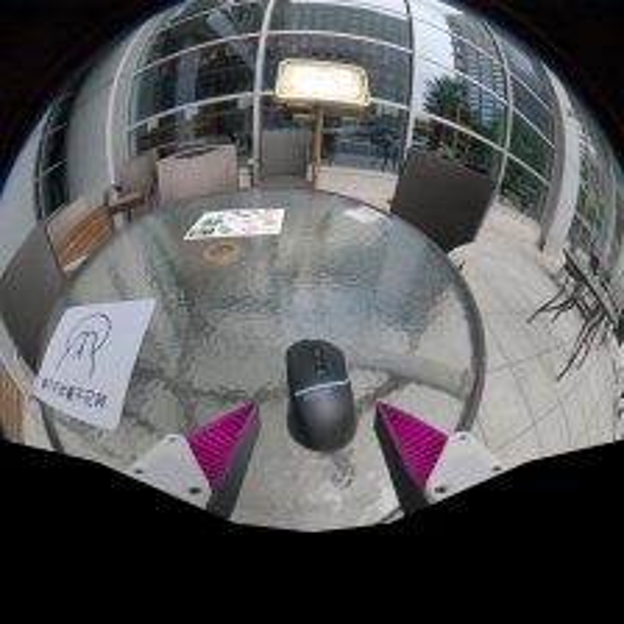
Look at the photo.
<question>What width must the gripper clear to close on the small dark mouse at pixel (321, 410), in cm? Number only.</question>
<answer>5.1</answer>
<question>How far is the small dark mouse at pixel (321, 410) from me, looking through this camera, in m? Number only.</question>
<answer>0.183</answer>
